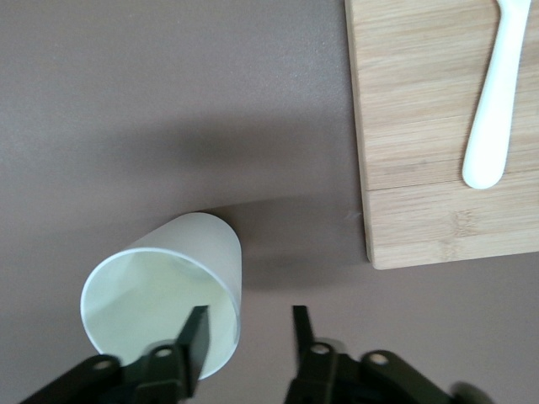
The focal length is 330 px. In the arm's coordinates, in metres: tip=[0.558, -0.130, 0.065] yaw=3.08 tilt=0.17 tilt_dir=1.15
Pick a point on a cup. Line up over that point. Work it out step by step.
Cup: at (139, 296)
Where the gripper would land: (261, 260)
Gap right in the image ≈ -0.070 m
Gap up in the image ≈ -0.003 m
Image right, in the arm's axes = (cos(yaw), sin(yaw)) = (cos(3.08), sin(3.08)) = (-0.998, 0.062)
Image up, in the arm's axes = (-sin(yaw), cos(yaw)) = (-0.062, -0.998)
Move = gap right × image right + gap up × image up = -0.070 × (-0.998, 0.062) + (-0.003) × (-0.062, -0.998) = (0.070, -0.001) m
Goal = tip + move = (0.558, -0.130) + (0.070, -0.001) = (0.628, -0.131) m
Length of the move = √(0.070² + (-0.001)²) = 0.070 m
Lined up before the move (within 0.02 m)? 0.070 ≥ 0.02, so no
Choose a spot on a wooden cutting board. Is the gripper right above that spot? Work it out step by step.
Wooden cutting board: at (419, 52)
Where the gripper would land: (261, 260)
Gap right in the image ≈ 0.091 m
Gap up in the image ≈ 0.133 m
Image right, in the arm's axes = (cos(yaw), sin(yaw)) = (cos(3.08), sin(3.08)) = (-0.998, 0.062)
Image up, in the arm's axes = (-sin(yaw), cos(yaw)) = (-0.062, -0.998)
Move = gap right × image right + gap up × image up = 0.091 × (-0.998, 0.062) + 0.133 × (-0.062, -0.998) = (-0.099, -0.127) m
Goal = tip + move = (0.558, -0.130) + (-0.099, -0.127) = (0.459, -0.257) m
Length of the move = √((-0.099)² + (-0.127)²) = 0.161 m
Lined up (within 0.02 m)? 0.161 ≥ 0.02, so no
